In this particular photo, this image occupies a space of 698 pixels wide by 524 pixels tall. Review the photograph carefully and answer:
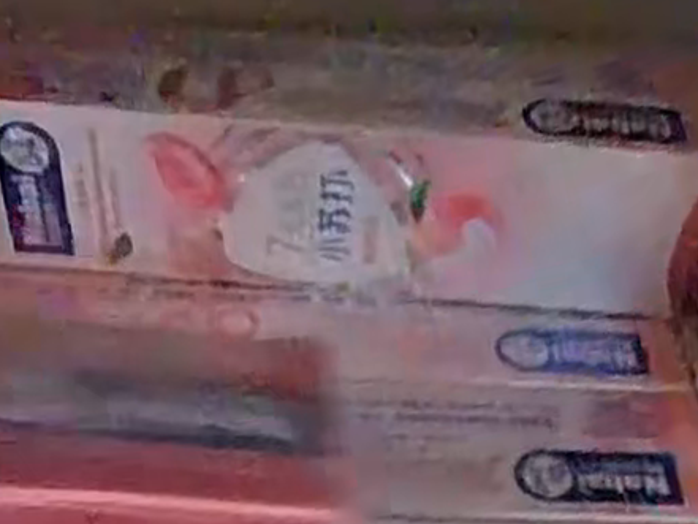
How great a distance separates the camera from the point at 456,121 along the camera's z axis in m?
0.302

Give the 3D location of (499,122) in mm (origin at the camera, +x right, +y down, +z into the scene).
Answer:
(39, -36, 304)

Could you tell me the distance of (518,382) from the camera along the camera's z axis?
0.318 m

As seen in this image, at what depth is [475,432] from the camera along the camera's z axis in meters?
0.304

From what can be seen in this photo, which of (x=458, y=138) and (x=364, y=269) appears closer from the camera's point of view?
(x=458, y=138)

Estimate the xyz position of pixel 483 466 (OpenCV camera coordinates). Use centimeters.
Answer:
(3.4, 5.2, 29.7)

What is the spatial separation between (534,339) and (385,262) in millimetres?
47

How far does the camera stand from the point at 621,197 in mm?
308

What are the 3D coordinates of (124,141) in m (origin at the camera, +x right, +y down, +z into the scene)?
(-0.059, -0.032, 0.311)

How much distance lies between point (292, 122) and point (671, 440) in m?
0.129

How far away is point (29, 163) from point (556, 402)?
155 mm

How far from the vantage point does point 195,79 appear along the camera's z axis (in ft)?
1.030

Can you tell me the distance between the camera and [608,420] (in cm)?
31.1

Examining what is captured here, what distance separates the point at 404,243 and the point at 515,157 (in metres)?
0.042

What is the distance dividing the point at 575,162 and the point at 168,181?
0.107 meters

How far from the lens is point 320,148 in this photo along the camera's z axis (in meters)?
0.306

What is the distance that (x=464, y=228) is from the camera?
31.9 cm

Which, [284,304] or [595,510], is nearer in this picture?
[595,510]

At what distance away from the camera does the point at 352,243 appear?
0.327 m

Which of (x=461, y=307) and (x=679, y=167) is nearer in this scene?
(x=679, y=167)
